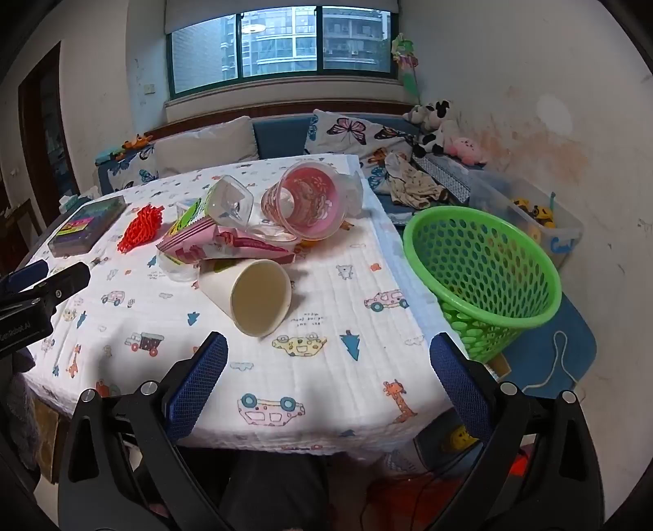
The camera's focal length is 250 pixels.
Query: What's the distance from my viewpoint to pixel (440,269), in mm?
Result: ~470mm
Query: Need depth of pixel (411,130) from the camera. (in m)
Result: ~1.303m
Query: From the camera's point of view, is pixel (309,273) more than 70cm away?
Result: no
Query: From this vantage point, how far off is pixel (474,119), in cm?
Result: ~101.1cm
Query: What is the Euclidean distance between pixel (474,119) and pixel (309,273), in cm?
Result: ~132.6cm
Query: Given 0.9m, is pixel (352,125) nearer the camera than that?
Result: no
